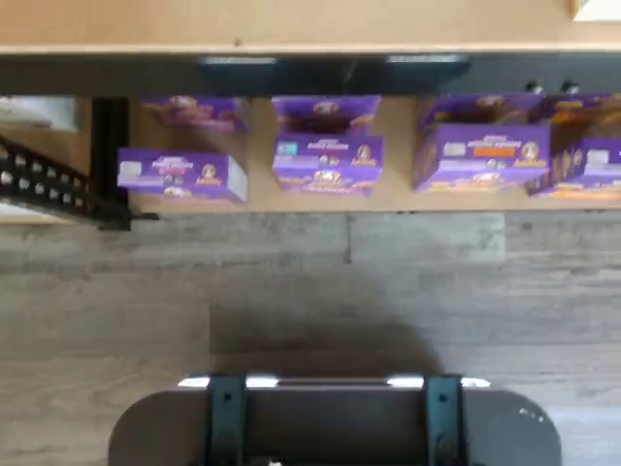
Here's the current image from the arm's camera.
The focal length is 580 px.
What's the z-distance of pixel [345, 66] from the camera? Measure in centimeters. 30.8
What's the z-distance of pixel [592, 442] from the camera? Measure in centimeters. 98.0
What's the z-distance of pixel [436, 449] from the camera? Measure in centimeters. 62.2
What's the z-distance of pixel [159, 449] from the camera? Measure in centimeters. 65.8
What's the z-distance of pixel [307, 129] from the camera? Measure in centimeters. 87.1
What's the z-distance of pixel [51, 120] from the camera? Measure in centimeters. 87.7
